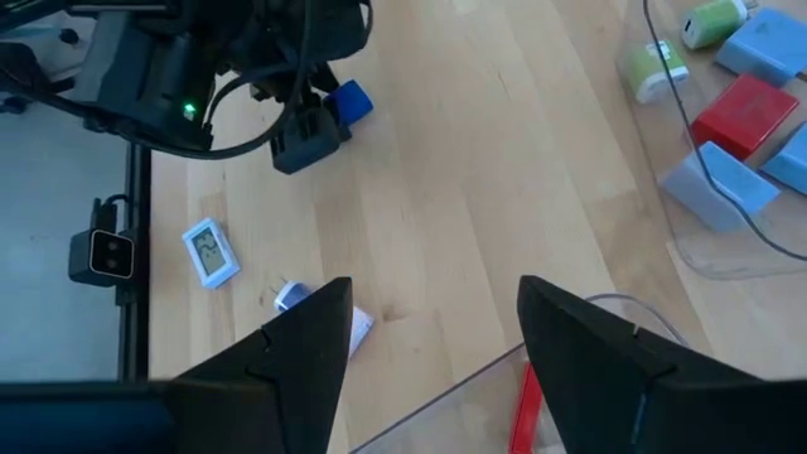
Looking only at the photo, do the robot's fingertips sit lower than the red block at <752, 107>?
Yes.

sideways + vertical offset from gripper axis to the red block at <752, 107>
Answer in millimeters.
The gripper should go 258 millimeters right and 30 millimeters up.

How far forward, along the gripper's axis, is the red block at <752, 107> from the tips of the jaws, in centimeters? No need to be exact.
23 centimeters more.

